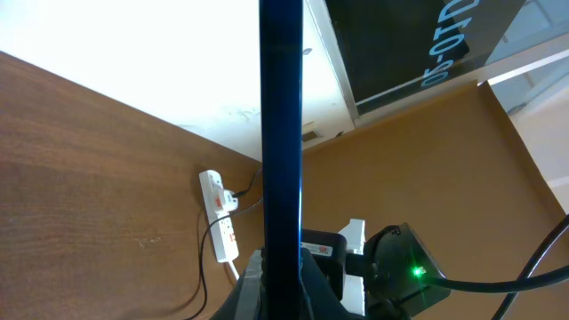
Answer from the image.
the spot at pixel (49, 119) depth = 37.7 cm
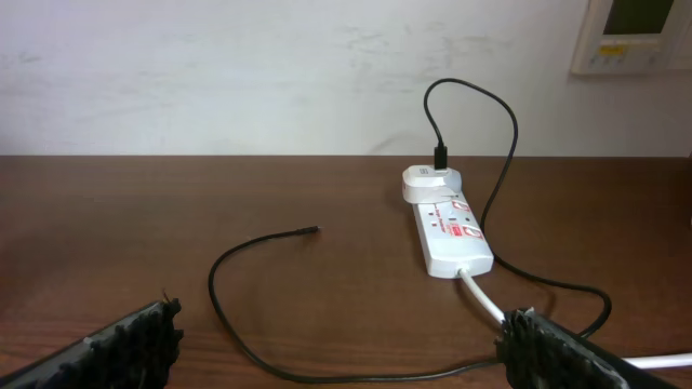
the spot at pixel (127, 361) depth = 7.5 cm
